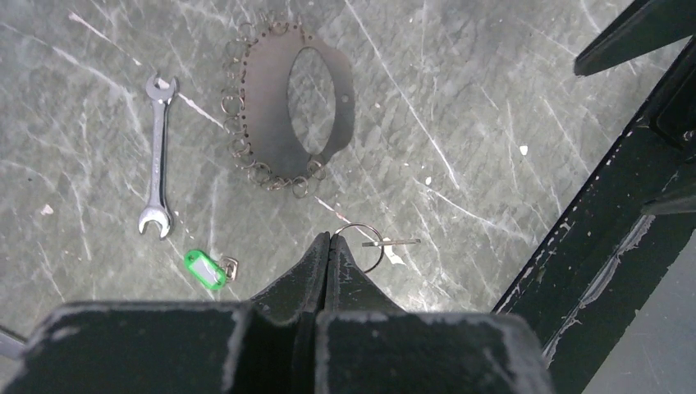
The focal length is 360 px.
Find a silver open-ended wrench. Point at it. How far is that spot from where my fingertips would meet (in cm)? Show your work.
Where the fingertips would meet: pixel (332, 240), depth ≈ 14.9 cm
Silver open-ended wrench: pixel (155, 213), depth ≈ 36.3 cm
Ahead = object depth - fingertip depth = 36.3 - 14.9 = 21.4 cm
Right of the fingertips ≈ -19.1 cm
Down from the fingertips ≈ -0.2 cm
Distance = √(ahead² + right² + down²) = √(21.4² + (-19.1)² + (-0.2)²) = 28.7 cm
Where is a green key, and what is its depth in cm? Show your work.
Position in the image: (199, 263)
Edges: (188, 252), (222, 286)
Apparent size = √((222 - 188)² + (286 - 252)²) = 48 px
Physical size ≈ 4.9 cm
Depth = focal length × physical size / apparent size = 360 × 4.9 / 48 = 36.8 cm
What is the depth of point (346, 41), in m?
0.374
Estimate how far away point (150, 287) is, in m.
0.364
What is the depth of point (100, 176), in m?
0.367
